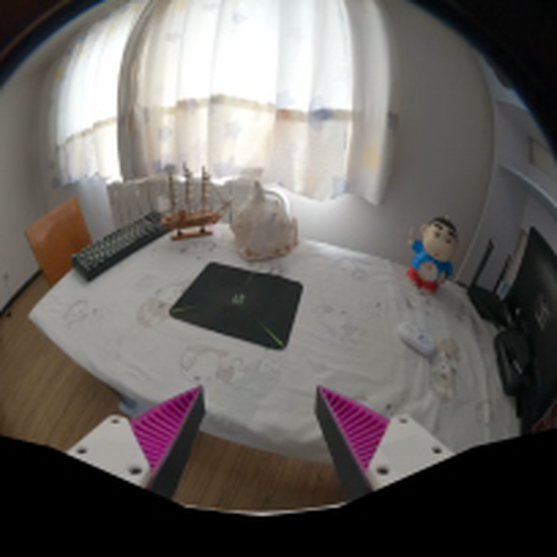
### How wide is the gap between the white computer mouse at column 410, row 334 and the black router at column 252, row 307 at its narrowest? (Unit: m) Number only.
0.231

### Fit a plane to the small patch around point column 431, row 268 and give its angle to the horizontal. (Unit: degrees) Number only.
88

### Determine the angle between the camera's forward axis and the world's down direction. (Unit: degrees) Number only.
52

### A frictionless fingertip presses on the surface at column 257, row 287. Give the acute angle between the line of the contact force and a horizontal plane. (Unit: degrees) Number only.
90

